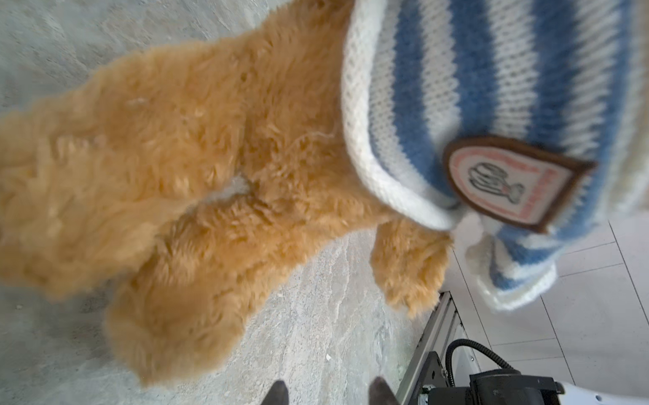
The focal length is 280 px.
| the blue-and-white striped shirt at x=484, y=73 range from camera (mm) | 70 |
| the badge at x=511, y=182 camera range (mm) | 74 |
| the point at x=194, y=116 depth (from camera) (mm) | 101 |
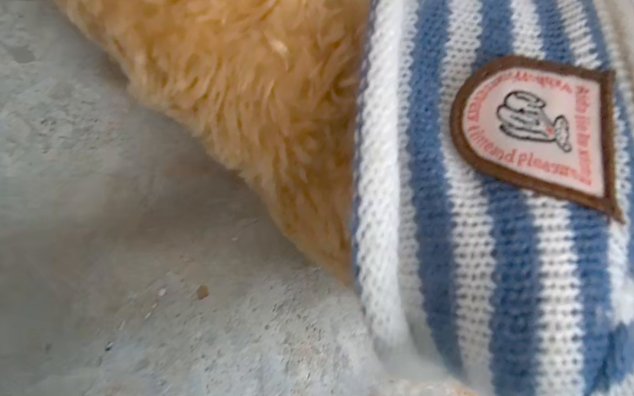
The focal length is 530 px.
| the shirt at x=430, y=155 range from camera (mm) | 92 |
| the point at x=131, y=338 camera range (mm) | 160 |
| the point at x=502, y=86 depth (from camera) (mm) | 92 |
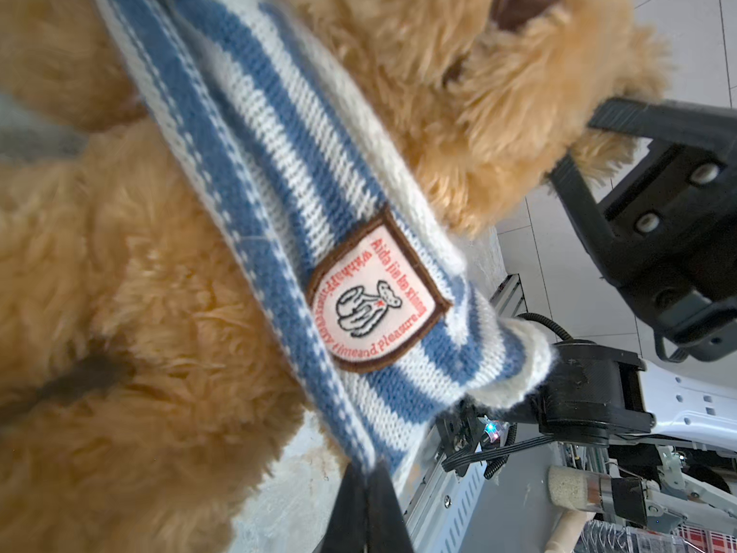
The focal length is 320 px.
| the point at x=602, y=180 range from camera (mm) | 138 |
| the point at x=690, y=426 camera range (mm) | 283 |
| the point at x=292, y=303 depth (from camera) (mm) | 72 |
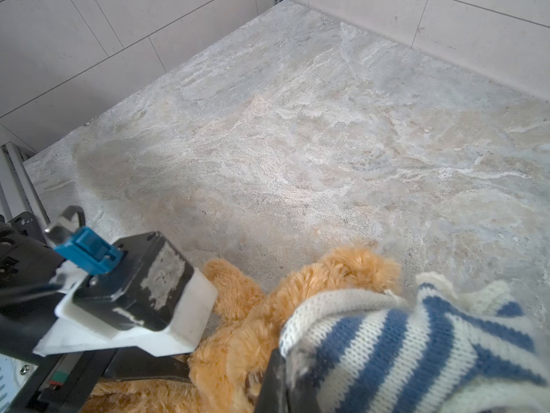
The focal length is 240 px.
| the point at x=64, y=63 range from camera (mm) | 509 |
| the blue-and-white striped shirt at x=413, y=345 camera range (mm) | 92 |
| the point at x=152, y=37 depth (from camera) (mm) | 583 |
